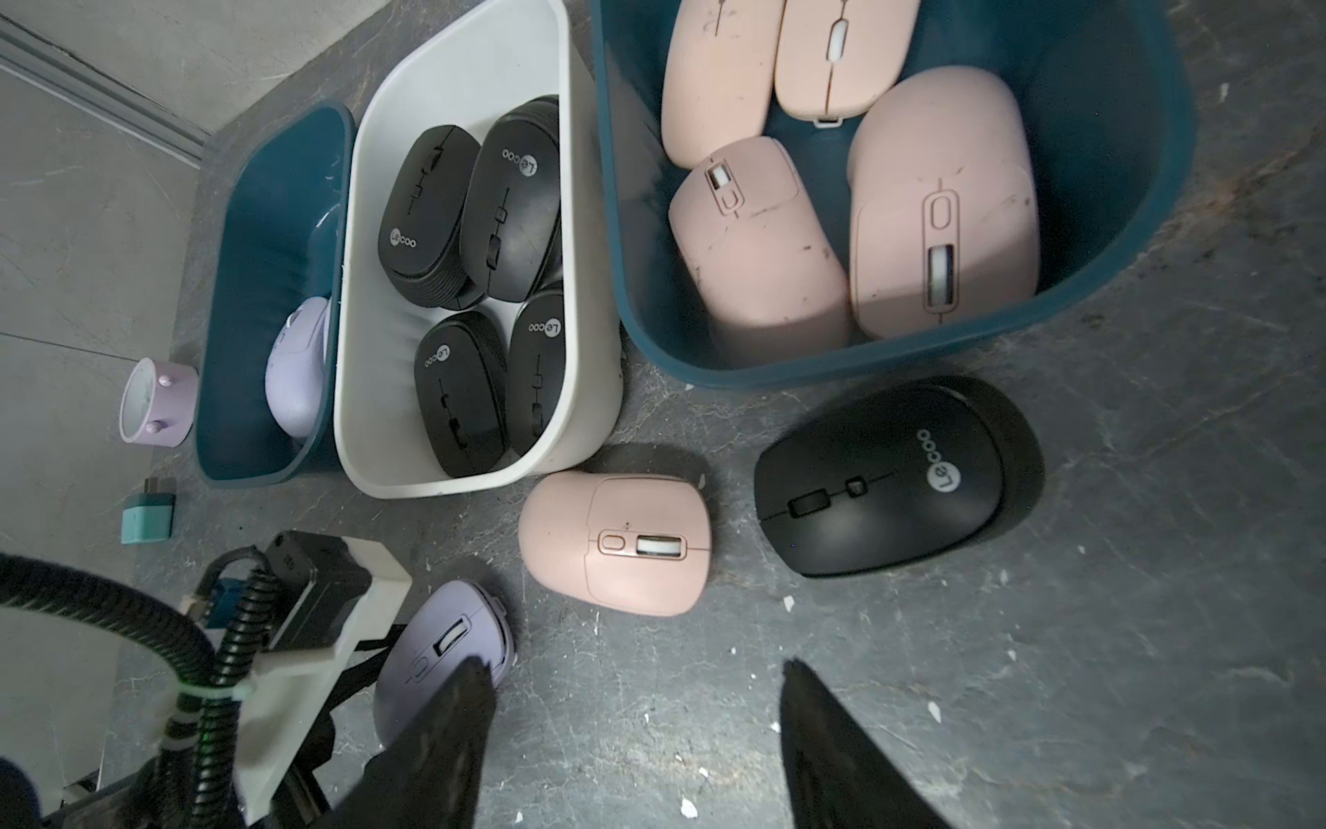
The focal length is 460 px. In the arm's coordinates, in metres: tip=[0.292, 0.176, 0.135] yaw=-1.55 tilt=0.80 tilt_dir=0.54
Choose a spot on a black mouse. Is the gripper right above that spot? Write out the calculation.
Black mouse: pixel (909, 473)
Going straight down, the gripper lands at: (770, 597)
Offset right in the image ≈ 0.056 m
Offset up in the image ≈ 0.046 m
Image right, in the arm's axes = (cos(yaw), sin(yaw)) = (cos(-1.55), sin(-1.55)) = (0.021, -1.000)
Image up, in the arm's axes = (-sin(yaw), cos(yaw)) = (1.000, 0.021)
Move = offset right × image right + offset up × image up = 0.056 × (0.021, -1.000) + 0.046 × (1.000, 0.021) = (0.047, -0.055) m
Target = tip + move = (0.292, 0.176) + (0.047, -0.055) = (0.339, 0.121) m
Length of the move = √(0.047² + (-0.055)²) = 0.072 m
Lined up (within 0.02 m)? 0.072 ≥ 0.02, so no
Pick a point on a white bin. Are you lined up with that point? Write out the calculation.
White bin: pixel (504, 56)
Going straight down, the gripper lands at: (770, 597)
Offset right in the image ≈ -0.126 m
Offset up in the image ≈ 0.276 m
Image right, in the arm's axes = (cos(yaw), sin(yaw)) = (cos(-1.55), sin(-1.55)) = (0.021, -1.000)
Image up, in the arm's axes = (-sin(yaw), cos(yaw)) = (1.000, 0.021)
Move = offset right × image right + offset up × image up = -0.126 × (0.021, -1.000) + 0.276 × (1.000, 0.021) = (0.273, 0.132) m
Target = tip + move = (0.292, 0.176) + (0.273, 0.132) = (0.565, 0.308) m
Length of the move = √(0.273² + 0.132²) = 0.303 m
Lined up (within 0.02 m)? 0.303 ≥ 0.02, so no
